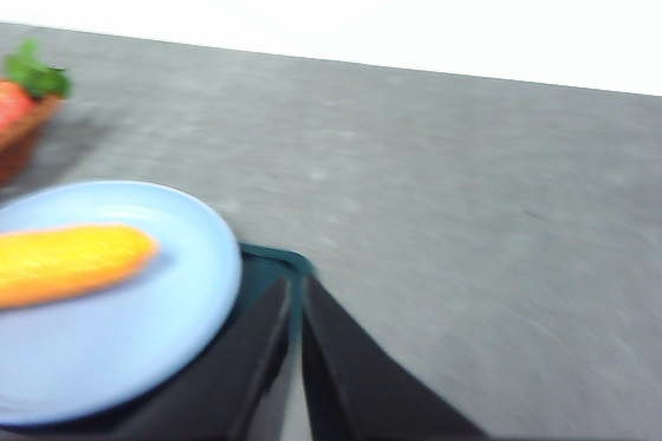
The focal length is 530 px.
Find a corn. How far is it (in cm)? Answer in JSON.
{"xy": [31, 266], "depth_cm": 31.6}
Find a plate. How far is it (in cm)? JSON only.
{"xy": [130, 356], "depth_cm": 30.8}
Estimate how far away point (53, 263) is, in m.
0.320
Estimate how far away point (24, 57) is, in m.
0.435
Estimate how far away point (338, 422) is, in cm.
7.6
